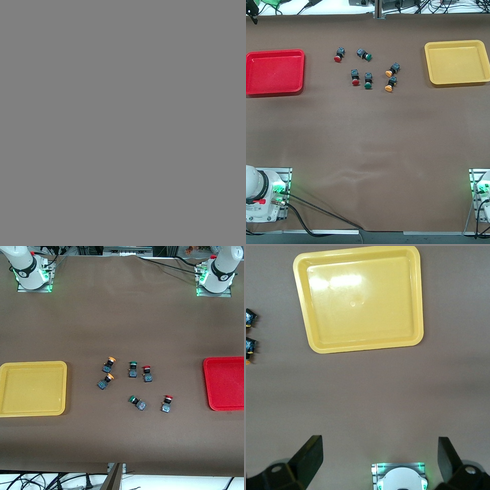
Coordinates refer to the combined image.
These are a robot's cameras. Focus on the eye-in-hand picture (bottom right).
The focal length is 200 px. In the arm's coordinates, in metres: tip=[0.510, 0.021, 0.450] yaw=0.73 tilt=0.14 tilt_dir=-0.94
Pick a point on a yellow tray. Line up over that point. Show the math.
Yellow tray: at (416, 340)
Going straight down, the gripper lands at: (392, 350)
Offset right in the image: about 0.072 m
Offset up in the image: about 0.032 m
Image right, in the arm's axes = (cos(yaw), sin(yaw)) = (cos(0.73), sin(0.73)) = (0.745, 0.667)
Image up, in the arm's axes = (-sin(yaw), cos(yaw)) = (-0.667, 0.745)
Move = offset right * image right + offset up * image up = 0.072 * (0.745, 0.667) + 0.032 * (-0.667, 0.745) = (0.032, 0.072) m
New position = tip + move = (0.510, 0.021) + (0.032, 0.072) = (0.542, 0.093) m
Length of the move = sqrt(0.032^2 + 0.072^2) = 0.079 m
Lined up before moving (within 0.02 m)? 0.079 >= 0.02, so no
